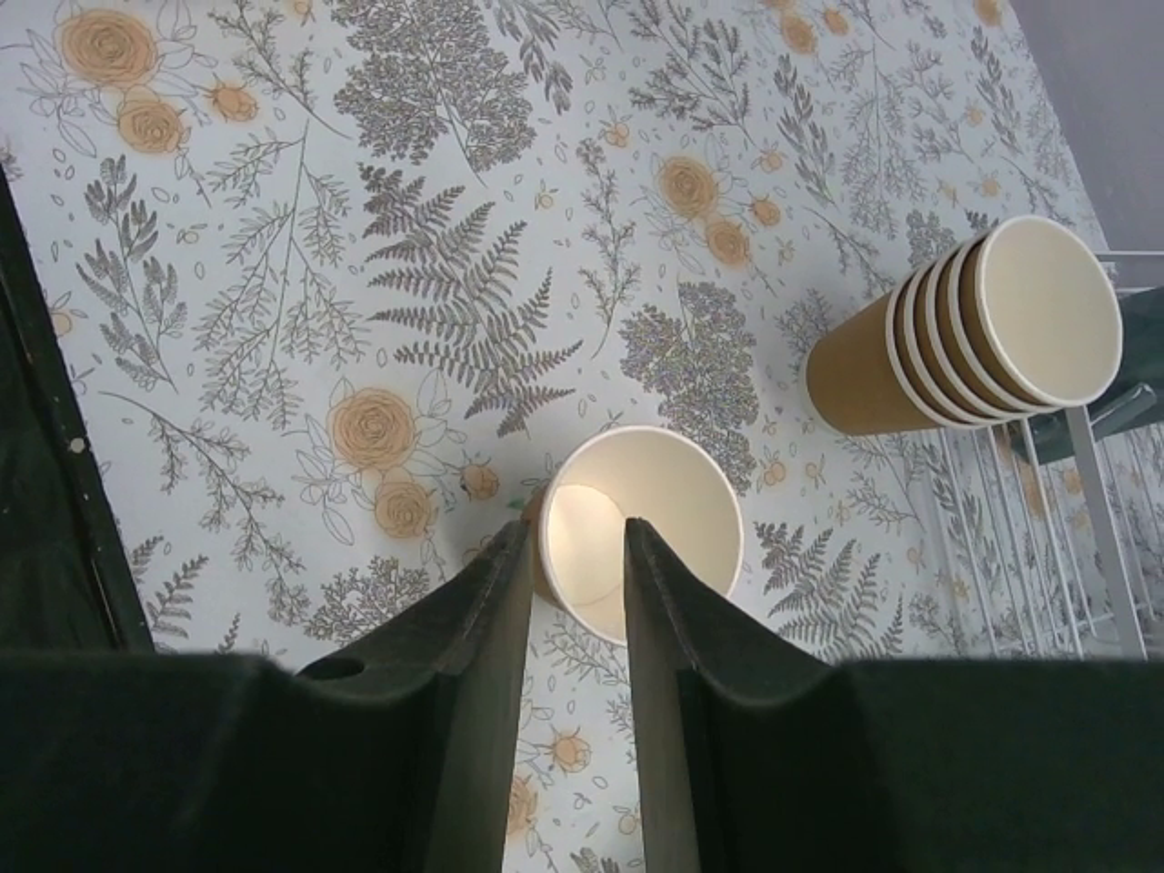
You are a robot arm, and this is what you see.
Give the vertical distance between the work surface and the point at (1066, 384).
142 mm.
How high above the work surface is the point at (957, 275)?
130 mm.
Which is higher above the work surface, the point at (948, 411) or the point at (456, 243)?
The point at (948, 411).
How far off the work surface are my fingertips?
208 mm.
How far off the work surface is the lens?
350 mm.
